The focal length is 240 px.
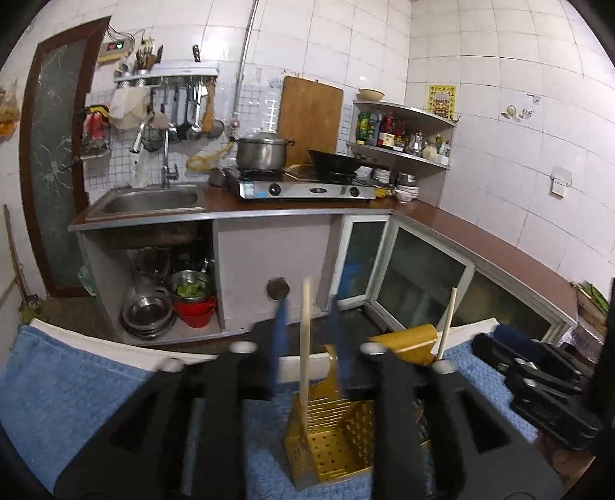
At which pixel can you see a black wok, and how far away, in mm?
[334, 162], 1182 mm

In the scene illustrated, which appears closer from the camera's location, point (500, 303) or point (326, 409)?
point (326, 409)

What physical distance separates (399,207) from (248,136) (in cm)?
90.4

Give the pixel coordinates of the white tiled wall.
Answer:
(500, 77)

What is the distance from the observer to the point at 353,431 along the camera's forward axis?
20.1 cm

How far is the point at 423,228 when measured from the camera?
1.06 metres

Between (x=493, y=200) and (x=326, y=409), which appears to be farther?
(x=493, y=200)

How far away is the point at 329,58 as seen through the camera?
1.24 meters

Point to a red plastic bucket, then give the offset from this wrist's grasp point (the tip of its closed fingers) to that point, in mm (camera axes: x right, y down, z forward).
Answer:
(196, 314), offset (-529, 294, 887)

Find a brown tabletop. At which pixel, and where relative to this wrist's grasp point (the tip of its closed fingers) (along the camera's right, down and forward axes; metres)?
[481,235], offset (0.995, -0.093, 0.964)

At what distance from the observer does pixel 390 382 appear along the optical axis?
61mm

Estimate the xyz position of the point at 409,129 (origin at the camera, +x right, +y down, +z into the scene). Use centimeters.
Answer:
(77.9, -88.1, 152.7)

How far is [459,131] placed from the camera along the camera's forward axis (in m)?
1.27

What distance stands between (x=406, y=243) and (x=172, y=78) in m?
1.56

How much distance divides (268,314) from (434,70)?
2.14 meters

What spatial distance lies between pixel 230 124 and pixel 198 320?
1049mm

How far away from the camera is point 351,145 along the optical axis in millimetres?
1615

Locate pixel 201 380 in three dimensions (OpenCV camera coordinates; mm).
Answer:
(-34, 43, 62)

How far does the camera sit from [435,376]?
0.06 metres

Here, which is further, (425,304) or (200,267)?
(200,267)

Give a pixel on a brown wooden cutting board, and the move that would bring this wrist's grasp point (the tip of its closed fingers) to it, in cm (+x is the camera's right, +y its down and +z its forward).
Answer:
(309, 115), offset (1.9, -86.2, 123.1)

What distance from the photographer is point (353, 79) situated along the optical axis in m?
1.38

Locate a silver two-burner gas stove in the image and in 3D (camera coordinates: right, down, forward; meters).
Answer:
[308,189], at (0.004, -0.251, 1.039)
